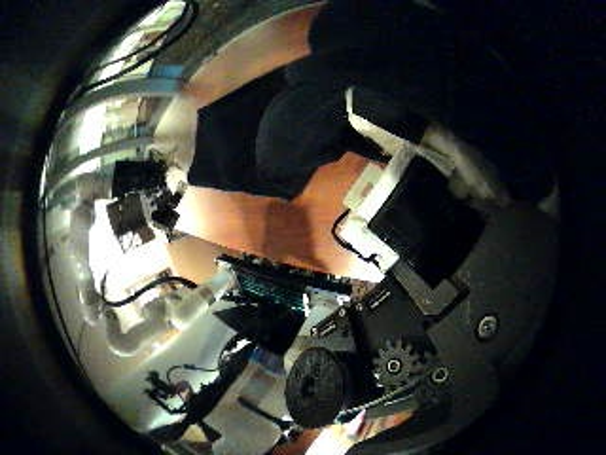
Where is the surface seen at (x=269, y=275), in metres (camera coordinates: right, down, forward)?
(-0.097, 0.179, 0.471)

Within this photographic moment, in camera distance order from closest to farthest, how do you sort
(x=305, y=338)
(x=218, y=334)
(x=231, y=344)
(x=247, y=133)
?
(x=247, y=133) < (x=305, y=338) < (x=231, y=344) < (x=218, y=334)

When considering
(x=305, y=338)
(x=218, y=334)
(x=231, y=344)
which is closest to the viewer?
(x=305, y=338)

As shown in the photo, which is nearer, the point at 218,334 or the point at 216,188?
the point at 216,188

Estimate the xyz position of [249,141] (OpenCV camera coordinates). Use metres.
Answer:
(-0.096, -0.161, 0.246)

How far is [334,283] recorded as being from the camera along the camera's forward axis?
15.57 inches

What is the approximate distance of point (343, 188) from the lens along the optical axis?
21.8cm

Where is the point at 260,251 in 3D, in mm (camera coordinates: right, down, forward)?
(-99, 71, 362)

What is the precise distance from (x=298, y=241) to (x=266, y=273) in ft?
0.848

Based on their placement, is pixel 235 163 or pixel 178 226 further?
pixel 178 226

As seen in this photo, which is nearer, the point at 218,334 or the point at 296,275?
the point at 296,275

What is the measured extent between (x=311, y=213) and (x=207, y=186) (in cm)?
30.5

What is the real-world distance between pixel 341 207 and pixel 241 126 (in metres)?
0.250

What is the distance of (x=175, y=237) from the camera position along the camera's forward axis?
39.80 inches

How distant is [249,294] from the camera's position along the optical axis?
586mm

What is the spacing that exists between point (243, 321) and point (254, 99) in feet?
2.330

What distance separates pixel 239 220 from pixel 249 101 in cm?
27.8

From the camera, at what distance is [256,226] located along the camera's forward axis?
337 mm

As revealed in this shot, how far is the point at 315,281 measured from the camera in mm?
414

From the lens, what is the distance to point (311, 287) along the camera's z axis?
39.5 cm

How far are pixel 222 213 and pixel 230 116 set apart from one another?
25.7 centimetres

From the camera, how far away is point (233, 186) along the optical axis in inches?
12.00

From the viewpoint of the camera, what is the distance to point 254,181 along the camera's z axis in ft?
0.901
